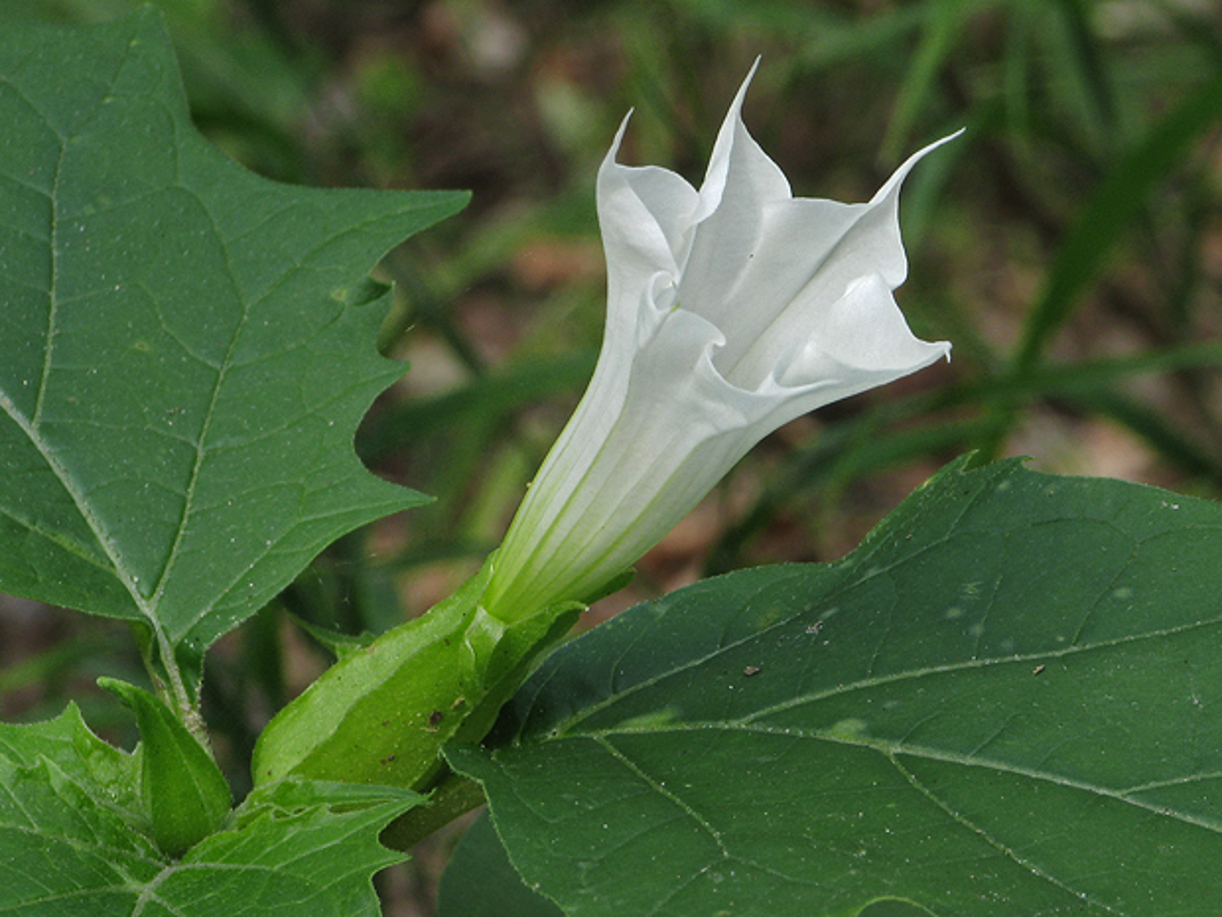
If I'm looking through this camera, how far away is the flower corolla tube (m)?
0.172 m, roughly.
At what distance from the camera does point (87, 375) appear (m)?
Estimated at 0.209 m.
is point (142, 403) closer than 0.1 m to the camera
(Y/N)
N
